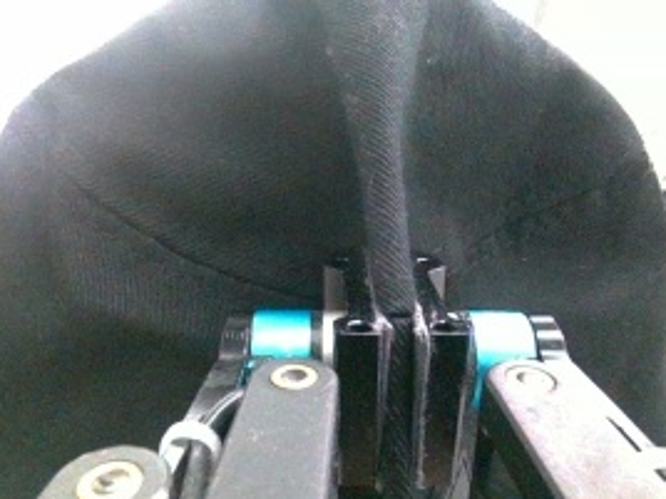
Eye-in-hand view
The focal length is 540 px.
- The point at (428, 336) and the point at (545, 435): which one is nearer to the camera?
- the point at (545, 435)
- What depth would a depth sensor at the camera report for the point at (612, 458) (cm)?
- 6.0 centimeters
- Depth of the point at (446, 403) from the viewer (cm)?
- 8.8 centimeters
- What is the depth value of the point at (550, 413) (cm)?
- 6.8 centimeters
